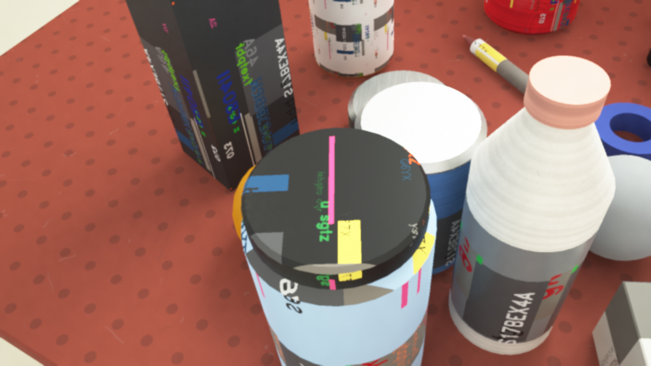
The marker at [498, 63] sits 49.9 cm from the camera.
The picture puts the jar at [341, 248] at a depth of 21.7 cm.
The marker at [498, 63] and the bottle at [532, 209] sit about 28.8 cm from each other.
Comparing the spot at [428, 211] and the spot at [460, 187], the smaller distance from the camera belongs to the spot at [428, 211].
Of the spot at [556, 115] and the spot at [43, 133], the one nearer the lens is the spot at [556, 115].
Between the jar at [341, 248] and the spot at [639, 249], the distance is 21.7 cm.
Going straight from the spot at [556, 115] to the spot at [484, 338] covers 16.2 cm.
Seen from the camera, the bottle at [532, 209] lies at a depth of 24.3 cm.
